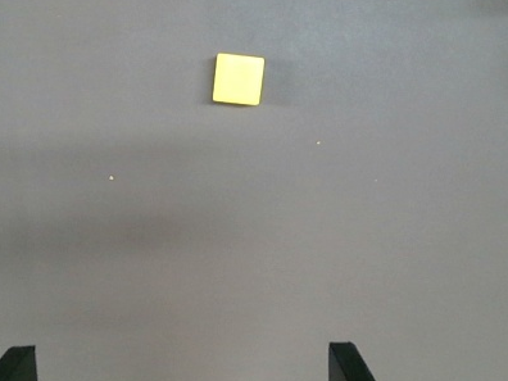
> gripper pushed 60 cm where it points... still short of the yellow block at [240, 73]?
no
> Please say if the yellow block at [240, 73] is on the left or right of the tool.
right
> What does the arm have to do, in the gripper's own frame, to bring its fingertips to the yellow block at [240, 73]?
4.0 cm to the right, then 12.1 cm up, then 37.6 cm forward
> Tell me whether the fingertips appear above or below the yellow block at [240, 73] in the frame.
below
